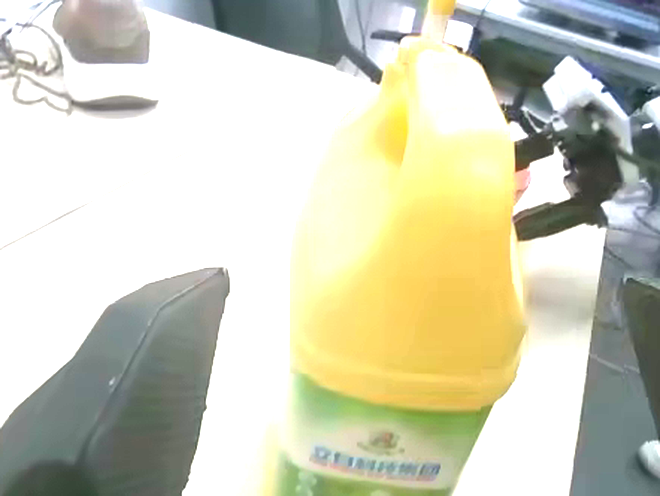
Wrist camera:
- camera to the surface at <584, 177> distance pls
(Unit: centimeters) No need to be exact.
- Around 43 cm.
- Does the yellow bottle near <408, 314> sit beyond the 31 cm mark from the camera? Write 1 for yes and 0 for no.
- 0
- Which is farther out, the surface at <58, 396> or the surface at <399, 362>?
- The surface at <399, 362>.
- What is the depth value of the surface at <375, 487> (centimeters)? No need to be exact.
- Around 17 cm.
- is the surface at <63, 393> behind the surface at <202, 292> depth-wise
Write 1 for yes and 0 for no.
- 0
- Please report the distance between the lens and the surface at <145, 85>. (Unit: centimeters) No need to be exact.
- Around 59 cm.
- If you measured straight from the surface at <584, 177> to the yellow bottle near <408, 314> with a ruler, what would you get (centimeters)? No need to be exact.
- Around 34 cm.
